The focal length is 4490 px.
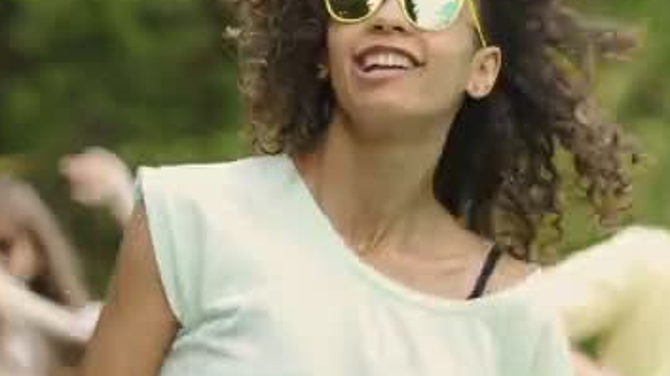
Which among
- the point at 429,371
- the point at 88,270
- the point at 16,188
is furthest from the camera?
the point at 88,270

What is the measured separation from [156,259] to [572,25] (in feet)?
2.83

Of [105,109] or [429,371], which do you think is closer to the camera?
[429,371]

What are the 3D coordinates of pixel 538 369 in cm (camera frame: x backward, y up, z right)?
(-607, -24, 27)

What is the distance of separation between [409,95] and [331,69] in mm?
173

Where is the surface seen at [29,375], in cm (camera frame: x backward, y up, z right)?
(-1370, -57, -93)

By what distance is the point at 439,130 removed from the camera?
19.9ft

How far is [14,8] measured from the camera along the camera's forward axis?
22784mm

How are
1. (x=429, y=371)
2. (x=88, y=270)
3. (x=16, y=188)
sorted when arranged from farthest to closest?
(x=88, y=270), (x=16, y=188), (x=429, y=371)

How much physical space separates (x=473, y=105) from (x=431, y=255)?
31 cm

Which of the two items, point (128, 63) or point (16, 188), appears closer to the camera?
point (16, 188)

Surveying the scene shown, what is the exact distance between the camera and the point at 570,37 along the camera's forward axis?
6381mm

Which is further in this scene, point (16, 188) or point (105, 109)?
point (105, 109)

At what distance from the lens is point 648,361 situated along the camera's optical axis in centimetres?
1024

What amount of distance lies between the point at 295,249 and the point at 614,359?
4533 millimetres

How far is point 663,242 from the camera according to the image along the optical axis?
1026 centimetres

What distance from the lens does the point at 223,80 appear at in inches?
887

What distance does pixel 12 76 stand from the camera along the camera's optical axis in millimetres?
22964

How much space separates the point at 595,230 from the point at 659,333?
3.50 m

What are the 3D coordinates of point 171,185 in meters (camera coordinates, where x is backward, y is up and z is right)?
(-5.90, 0.00, -0.21)

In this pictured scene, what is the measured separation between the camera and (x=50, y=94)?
22.2 m

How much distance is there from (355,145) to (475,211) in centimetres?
36

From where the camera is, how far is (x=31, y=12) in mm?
21929
